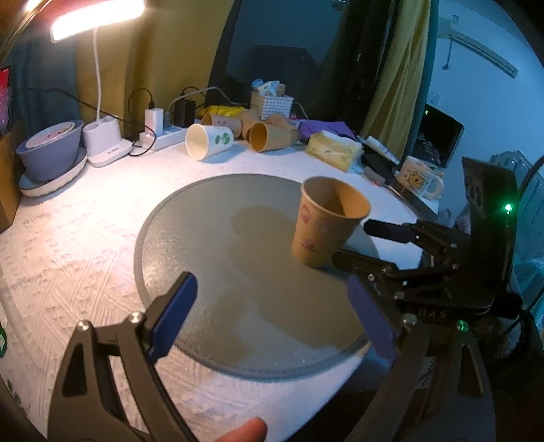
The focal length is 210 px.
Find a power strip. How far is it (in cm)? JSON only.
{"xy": [174, 135], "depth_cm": 40.5}
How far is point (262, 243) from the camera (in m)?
0.244
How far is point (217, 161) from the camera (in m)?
0.387
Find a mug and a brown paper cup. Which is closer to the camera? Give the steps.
Mug: pixel (416, 175), depth ≈ 43.3 cm
Brown paper cup: pixel (318, 229), depth ≈ 18.8 cm
Depths: 18.8 < 43.3
Closer: brown paper cup
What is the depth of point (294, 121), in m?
0.570
